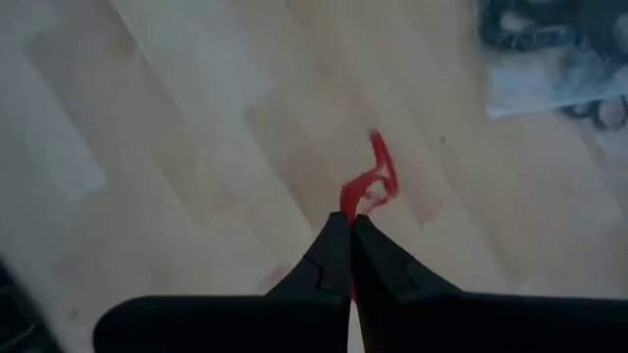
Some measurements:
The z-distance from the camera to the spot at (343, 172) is 28.7 cm.
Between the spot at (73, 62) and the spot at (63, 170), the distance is 9.4 cm.
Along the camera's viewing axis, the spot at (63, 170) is 27.7 cm out.
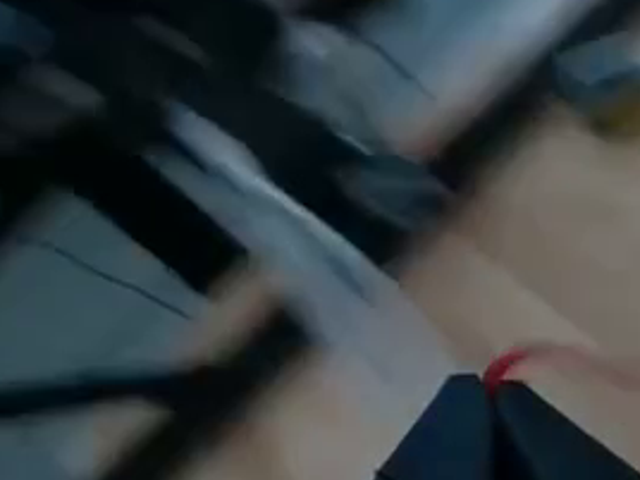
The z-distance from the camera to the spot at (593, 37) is 64.8 cm.
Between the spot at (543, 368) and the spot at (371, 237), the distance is 21.3 cm.
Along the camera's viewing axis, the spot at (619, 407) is 40.9 cm out.
